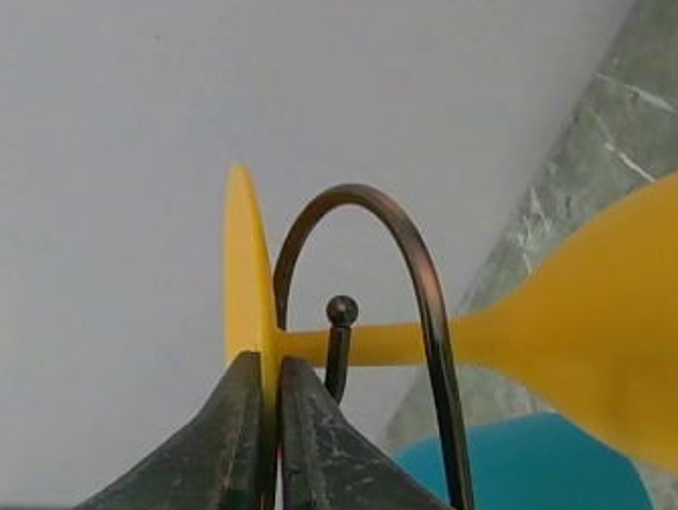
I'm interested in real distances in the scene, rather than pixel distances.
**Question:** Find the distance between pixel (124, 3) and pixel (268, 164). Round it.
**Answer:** 13 cm

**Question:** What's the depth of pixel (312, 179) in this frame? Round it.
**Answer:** 48 cm

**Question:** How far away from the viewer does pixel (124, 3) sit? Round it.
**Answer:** 37 cm

